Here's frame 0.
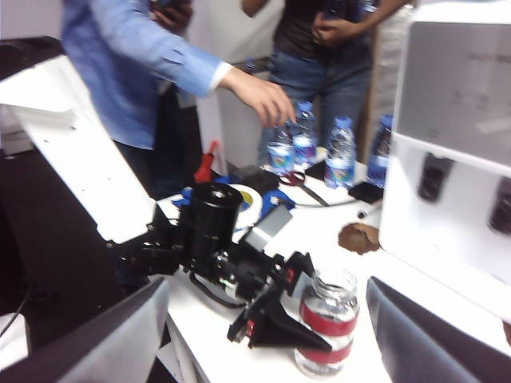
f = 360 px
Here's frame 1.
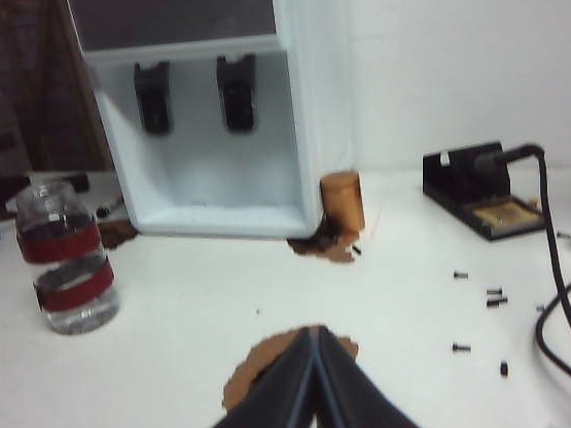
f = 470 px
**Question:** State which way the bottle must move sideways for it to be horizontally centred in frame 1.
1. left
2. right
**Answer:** 2

